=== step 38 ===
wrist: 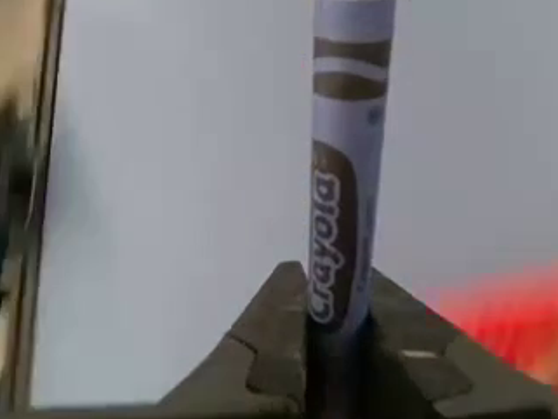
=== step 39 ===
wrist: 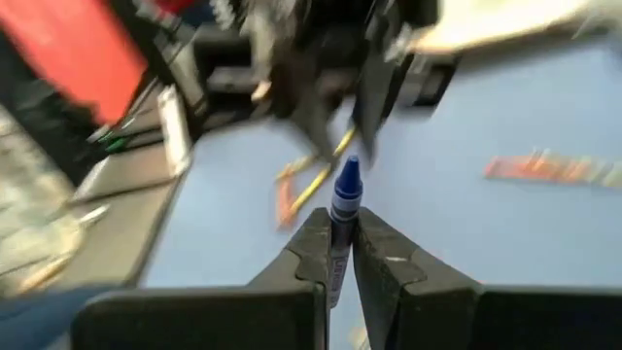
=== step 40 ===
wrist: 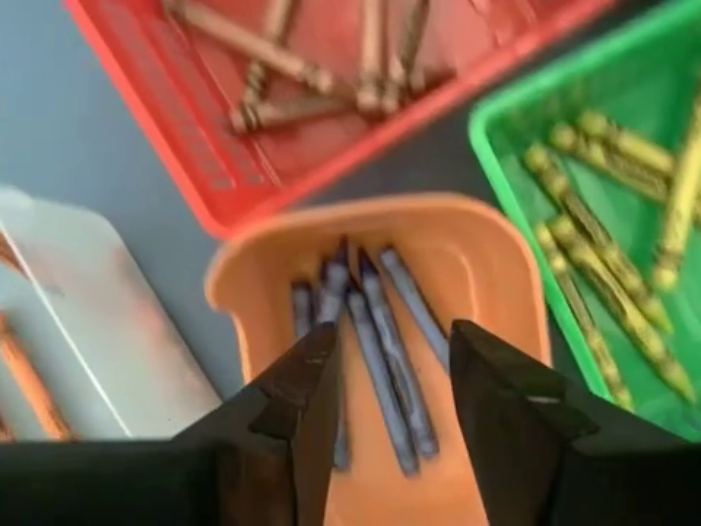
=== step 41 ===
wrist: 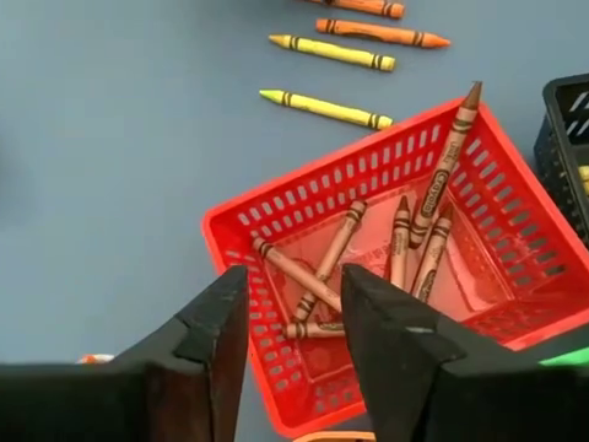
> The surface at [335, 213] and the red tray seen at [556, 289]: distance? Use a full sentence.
As the crow flies, the surface at [335, 213] to the red tray seen at [556, 289] is 11.6 centimeters.
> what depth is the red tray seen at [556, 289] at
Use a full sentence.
The red tray seen at [556, 289] has a depth from the camera of 19.5 centimeters.
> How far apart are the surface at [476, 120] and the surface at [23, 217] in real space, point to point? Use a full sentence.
The surface at [23, 217] lies at a distance from the surface at [476, 120] of about 30.7 centimeters.
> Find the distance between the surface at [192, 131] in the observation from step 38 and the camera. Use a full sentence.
The camera sees the surface at [192, 131] in the observation from step 38 at a depth of 33.6 centimeters.
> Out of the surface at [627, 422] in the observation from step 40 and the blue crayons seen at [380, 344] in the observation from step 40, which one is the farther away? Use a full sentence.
Looking at the surface at [627, 422] in the observation from step 40 and the blue crayons seen at [380, 344] in the observation from step 40, the one further back is the blue crayons seen at [380, 344] in the observation from step 40.
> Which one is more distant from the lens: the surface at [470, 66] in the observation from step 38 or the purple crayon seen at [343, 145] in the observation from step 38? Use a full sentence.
Comparing how far the surface at [470, 66] in the observation from step 38 and the purple crayon seen at [343, 145] in the observation from step 38 are from the camera, the farther is the surface at [470, 66] in the observation from step 38.
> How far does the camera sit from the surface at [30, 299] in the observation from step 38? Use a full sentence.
By my estimate, the surface at [30, 299] in the observation from step 38 is 34.4 centimeters from the camera.
